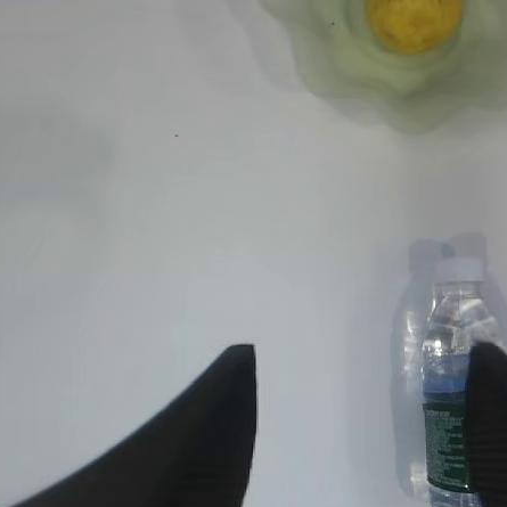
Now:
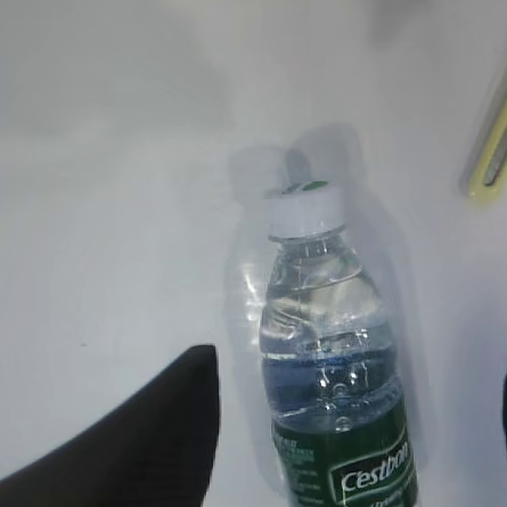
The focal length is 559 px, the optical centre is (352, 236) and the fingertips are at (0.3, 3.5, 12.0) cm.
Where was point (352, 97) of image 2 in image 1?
[483, 218]
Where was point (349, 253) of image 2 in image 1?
[483, 300]
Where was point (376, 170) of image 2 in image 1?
[493, 262]
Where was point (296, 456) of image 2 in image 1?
[449, 423]
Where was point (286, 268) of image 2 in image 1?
[445, 302]
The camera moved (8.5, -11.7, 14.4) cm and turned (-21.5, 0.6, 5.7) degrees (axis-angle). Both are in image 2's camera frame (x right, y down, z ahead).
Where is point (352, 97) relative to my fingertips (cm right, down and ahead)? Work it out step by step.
In image 1: (483, 218)
Lens distortion: small
Corrected for the turn = (483, 218) rotated by (21.5, -0.6, -5.7) degrees = (475, -19)
Disparity in x = 475 - 352 = 123 px
Pixels from centre = 475 - 352 = 123 px
Depth = (focal length * move right - pixels from centre * move ahead) / disparity = (559 * 8.5 - 123 * 14.4) / 123 = (4751.5 - 1771.2) / 123 = 2980.3 / 123 = 24.2 cm
Right of the camera = (x - centre x) * depth / focal length = (352 - 352) * 24.2 / 559 = 0.0 cm
Down from the camera = (y - centre y) * depth / focal length = (97 - 236) * 24.2 / 559 = -6.0 cm
Offset = (right, down, depth) - fingertips = (0.0, -6.0, 24.2) - (0.3, 3.5, 12.0) = (-0.3, -9.5, 12.2) cm
Is that point where the fingertips would close? no
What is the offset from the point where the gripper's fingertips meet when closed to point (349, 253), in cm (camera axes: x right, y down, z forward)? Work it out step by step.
In image 1: (483, 300)
Lens distortion: small
Corrected for the turn = (483, 300) rotated by (21.5, -0.6, -5.7) degrees = (476, 73)
Disparity in y = 73 - 253 = -180 px
Pixels from centre = 73 - 236 = -163 px
Depth = (focal length * move down - pixels from centre * move ahead) / disparity = (559 * (-11.7) - (-163) * 14.4) / (-180) = (-6540.3 - (-2347.2)) / (-180) = -4193.1 / (-180) = 23.3 cm
Right of the camera = (x - centre x) * depth / focal length = (349 - 352) * 23.3 / 559 = -0.1 cm
Down from the camera = (y - centre y) * depth / focal length = (253 - 236) * 23.3 / 559 = 0.7 cm
Offset = (right, down, depth) - fingertips = (-0.1, 0.7, 23.3) - (0.3, 3.5, 12.0) = (-0.4, -2.8, 11.3) cm
Is that point where the fingertips would close? no
